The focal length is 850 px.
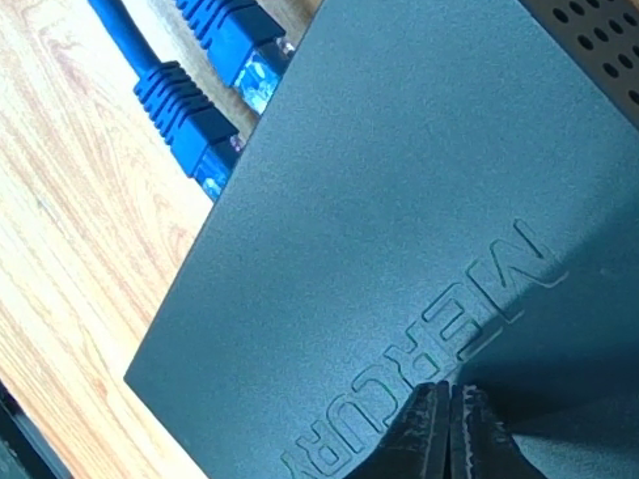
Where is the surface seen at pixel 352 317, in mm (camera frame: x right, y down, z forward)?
(7, 15, 159)

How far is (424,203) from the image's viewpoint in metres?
0.135

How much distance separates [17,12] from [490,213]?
159 millimetres

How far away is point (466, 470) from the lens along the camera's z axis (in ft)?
0.334

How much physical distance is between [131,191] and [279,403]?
81 mm

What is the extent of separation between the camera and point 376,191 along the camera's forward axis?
0.462ft

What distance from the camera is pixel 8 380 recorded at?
0.354m

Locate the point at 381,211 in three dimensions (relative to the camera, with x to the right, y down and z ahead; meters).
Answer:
(0.011, -0.005, 0.142)

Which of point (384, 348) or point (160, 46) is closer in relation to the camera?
point (384, 348)

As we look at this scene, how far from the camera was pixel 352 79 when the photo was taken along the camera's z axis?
13.4 cm

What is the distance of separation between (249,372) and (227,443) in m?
0.029

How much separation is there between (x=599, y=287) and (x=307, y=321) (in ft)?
0.217

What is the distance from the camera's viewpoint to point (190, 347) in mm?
201

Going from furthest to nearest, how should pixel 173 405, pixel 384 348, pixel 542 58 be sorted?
pixel 173 405 > pixel 384 348 > pixel 542 58

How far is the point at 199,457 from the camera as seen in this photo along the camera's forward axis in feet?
0.727

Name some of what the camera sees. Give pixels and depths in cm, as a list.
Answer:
- switch (516, 213): 12.3 cm

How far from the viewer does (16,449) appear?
389 mm

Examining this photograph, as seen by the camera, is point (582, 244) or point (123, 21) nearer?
point (582, 244)
